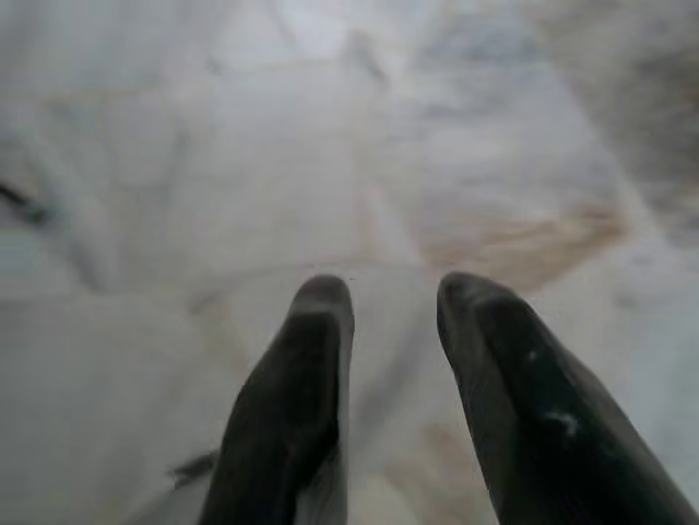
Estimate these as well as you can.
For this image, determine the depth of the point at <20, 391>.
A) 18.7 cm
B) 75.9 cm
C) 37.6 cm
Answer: B) 75.9 cm
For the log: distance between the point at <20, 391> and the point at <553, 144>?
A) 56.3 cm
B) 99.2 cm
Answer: B) 99.2 cm
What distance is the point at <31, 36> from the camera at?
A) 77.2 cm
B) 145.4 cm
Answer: A) 77.2 cm
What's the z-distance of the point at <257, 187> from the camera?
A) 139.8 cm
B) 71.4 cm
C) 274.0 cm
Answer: B) 71.4 cm
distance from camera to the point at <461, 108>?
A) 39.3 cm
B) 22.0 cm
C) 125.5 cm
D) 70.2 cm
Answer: D) 70.2 cm
